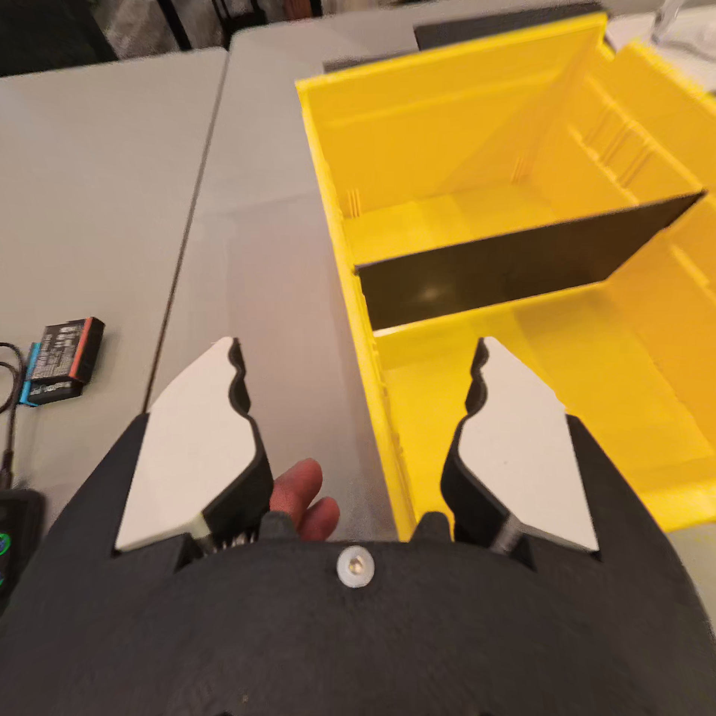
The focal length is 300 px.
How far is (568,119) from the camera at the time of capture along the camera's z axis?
23.3 centimetres

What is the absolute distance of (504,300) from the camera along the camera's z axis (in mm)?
221

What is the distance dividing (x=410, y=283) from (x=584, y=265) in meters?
0.123

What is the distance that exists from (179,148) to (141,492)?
1.478 ft

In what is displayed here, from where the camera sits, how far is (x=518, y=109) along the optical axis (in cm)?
23.3

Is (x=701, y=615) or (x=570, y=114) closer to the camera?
(x=701, y=615)

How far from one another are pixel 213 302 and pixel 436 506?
0.792ft

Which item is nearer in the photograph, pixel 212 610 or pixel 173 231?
pixel 212 610

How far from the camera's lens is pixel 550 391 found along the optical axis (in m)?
0.091

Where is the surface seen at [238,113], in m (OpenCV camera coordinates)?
(-0.152, -0.311, 0.383)

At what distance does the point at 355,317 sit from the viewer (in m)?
0.127

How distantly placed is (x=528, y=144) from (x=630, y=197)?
100 mm

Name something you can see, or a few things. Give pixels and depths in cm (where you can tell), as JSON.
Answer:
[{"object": "black charger", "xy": [15, 541], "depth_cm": 19.2}, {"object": "empty yellow bin", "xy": [382, 388]}]

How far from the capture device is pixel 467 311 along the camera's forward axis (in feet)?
0.761

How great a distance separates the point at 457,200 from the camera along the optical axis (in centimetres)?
28.0

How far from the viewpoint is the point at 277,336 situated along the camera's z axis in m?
0.248

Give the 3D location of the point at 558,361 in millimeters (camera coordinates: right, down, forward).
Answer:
(141, 2, 212)

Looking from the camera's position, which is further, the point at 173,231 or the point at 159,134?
the point at 159,134
